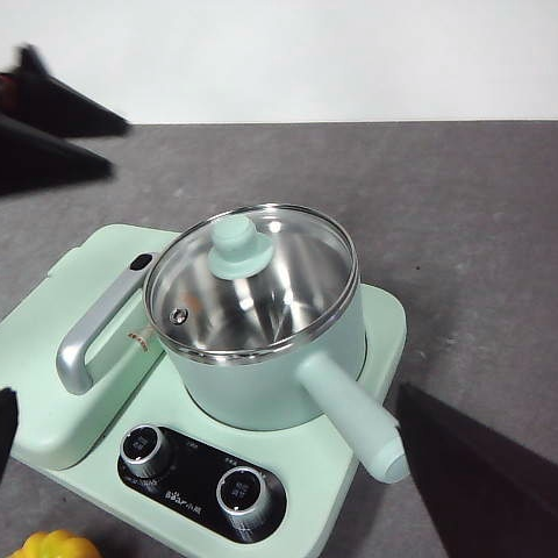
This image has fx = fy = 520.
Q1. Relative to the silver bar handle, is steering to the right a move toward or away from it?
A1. away from

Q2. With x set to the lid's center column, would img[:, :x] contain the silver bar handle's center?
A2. yes

